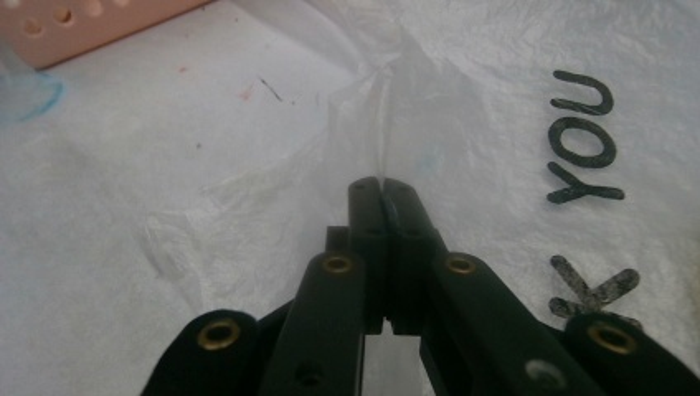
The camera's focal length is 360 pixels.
What's the as-the-crow-flies distance from the bag at x=364, y=124 to the spot at x=215, y=304? I need it in cm. Answer in JSON.
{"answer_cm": 9.5}

Which is the far one, the spot at x=489, y=48 or the spot at x=560, y=141? Answer in JSON.
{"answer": "spot at x=489, y=48"}

Tell me if the bag at x=364, y=124 is beyond 26 cm from the camera. Answer in JSON.
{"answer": false}

If I'm looking through this camera, how far away is the spot at x=398, y=20? I need it in cm. Answer in JSON.
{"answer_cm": 20.5}

what is distance of the spot at x=423, y=117 to the camera
I need it in cm. Answer in JSON.
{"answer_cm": 16.2}

In terms of distance to the camera, which is greater: the spot at x=593, y=91 or the spot at x=215, y=304? Answer in JSON.
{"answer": "spot at x=593, y=91"}

At what distance from the camera does the spot at x=200, y=80 appear? I need it in cm. Answer in JSON.
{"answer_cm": 18.6}

